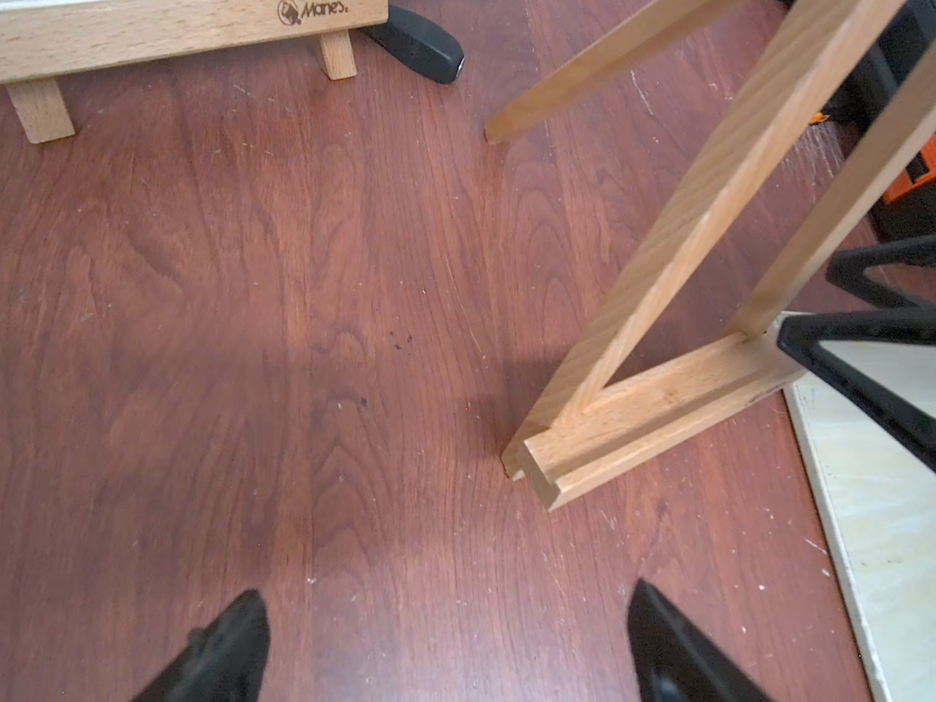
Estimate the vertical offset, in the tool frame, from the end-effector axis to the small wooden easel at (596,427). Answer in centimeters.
Move 3.1 cm down.

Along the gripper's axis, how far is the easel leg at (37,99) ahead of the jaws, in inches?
Roughly 6.5 in ahead of the tips.

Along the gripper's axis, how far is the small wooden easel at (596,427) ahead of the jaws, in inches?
Roughly 4.0 in ahead of the tips.

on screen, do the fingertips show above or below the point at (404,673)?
In the 2D image, the fingertips are above the point at (404,673).

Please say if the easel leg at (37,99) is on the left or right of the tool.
Confirmed: left.

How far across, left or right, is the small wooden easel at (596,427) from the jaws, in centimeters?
Estimate: 6.7 cm right.

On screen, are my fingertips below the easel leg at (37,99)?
Yes.

